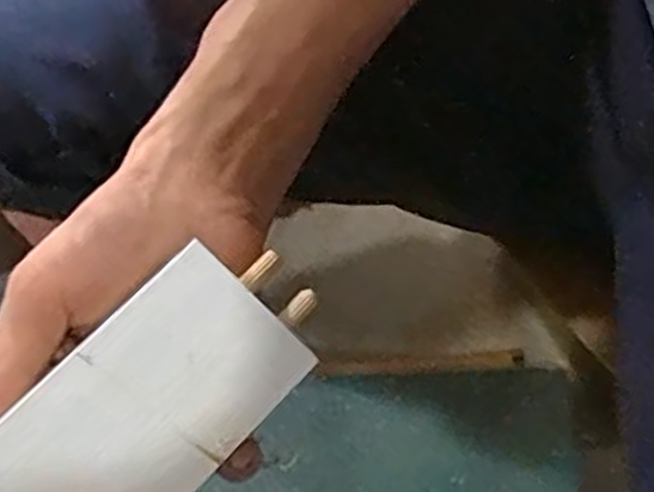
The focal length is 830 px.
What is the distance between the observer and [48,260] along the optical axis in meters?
0.308

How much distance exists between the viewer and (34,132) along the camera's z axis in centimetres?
39.6

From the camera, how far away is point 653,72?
1.288 feet

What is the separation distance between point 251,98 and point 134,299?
94 mm

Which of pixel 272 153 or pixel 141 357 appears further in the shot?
pixel 272 153

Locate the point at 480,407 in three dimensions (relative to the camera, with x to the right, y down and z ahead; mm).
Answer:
(122, 129, 652)

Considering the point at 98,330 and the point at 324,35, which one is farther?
the point at 324,35

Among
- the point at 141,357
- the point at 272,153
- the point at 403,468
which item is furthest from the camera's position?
the point at 403,468

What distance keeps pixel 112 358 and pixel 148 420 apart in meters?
0.025

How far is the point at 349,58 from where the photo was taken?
0.371m

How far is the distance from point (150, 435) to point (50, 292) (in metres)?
0.060

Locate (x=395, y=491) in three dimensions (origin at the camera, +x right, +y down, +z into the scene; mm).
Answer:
(52, 185, 625)

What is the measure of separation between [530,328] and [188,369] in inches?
21.69

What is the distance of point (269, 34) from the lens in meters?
0.349

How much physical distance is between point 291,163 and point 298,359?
90mm

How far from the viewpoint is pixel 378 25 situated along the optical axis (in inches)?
14.79

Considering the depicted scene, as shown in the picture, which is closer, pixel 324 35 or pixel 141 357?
pixel 141 357

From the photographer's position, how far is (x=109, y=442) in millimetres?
304

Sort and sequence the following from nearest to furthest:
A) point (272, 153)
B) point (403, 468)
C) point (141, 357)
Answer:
1. point (141, 357)
2. point (272, 153)
3. point (403, 468)

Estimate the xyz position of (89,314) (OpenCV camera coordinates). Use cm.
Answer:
(-8.3, 2.4, 31.2)

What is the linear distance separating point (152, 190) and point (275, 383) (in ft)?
0.279

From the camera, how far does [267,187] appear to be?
0.355m

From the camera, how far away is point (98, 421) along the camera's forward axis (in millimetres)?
304
